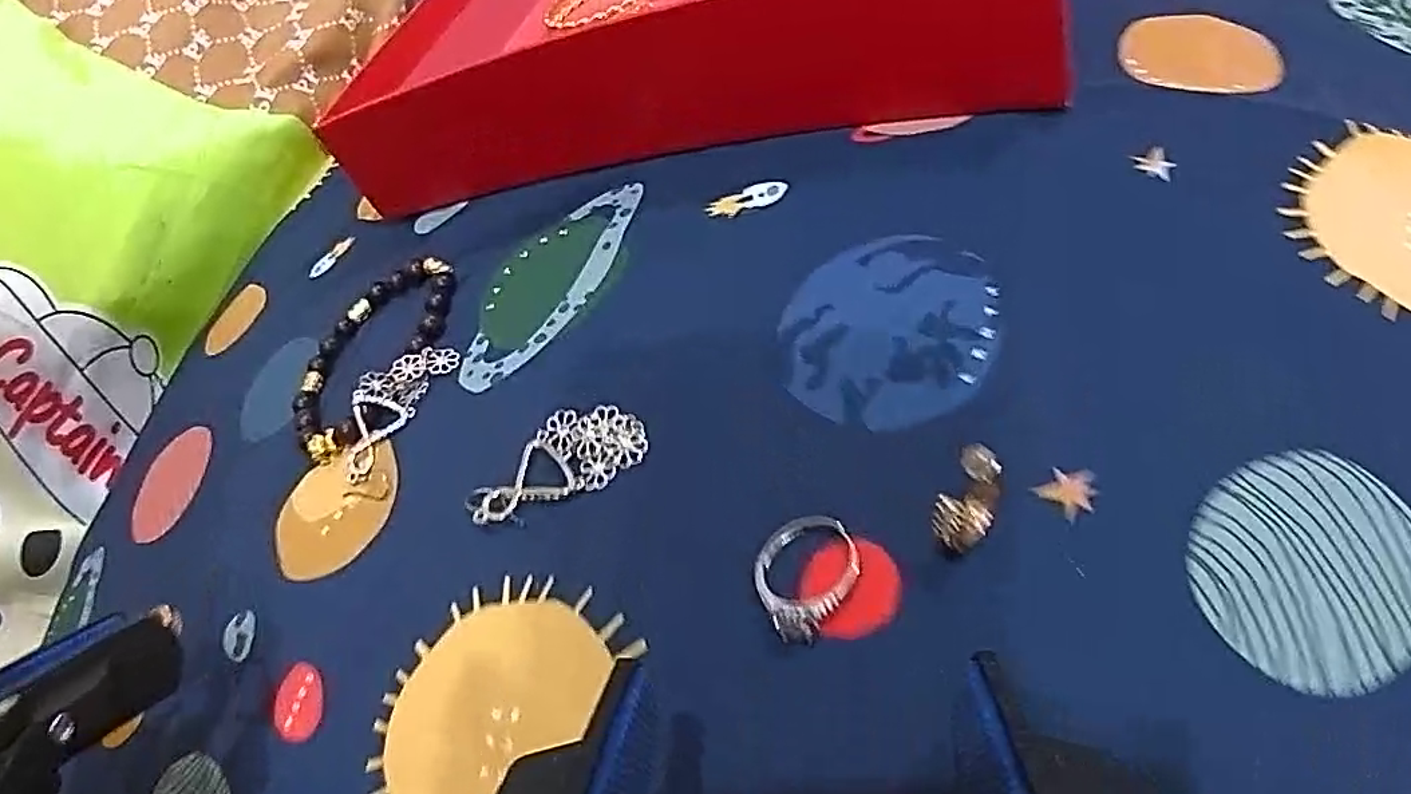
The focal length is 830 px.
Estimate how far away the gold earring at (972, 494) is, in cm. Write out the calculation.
Actual span ≈ 1.9 cm
Endpoints: (942, 549), (995, 456)
Span in the image = sqrt((995 - 942)^2 + (549 - 456)^2) = 107 px
Depth = focal length * actual span / span in the image = 830 * 1.9 / 107 = 14.7 cm
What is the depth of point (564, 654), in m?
0.162
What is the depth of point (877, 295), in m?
0.187
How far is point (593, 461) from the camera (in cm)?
18.5
